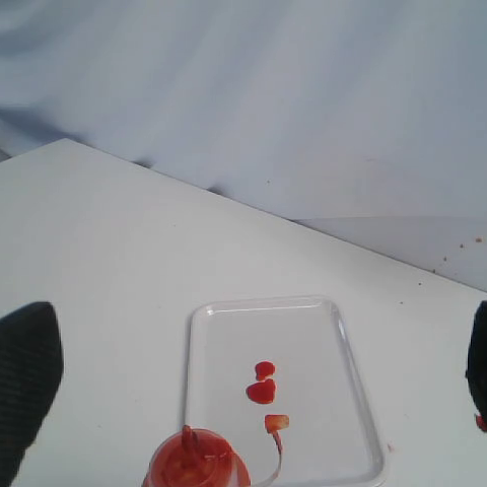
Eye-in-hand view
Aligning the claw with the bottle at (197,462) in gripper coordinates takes 3 cm to the left and 16 cm down.
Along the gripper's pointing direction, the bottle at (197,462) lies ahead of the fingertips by 13 cm.
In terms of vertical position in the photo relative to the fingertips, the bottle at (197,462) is further down.
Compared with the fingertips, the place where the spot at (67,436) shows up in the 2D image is lower.
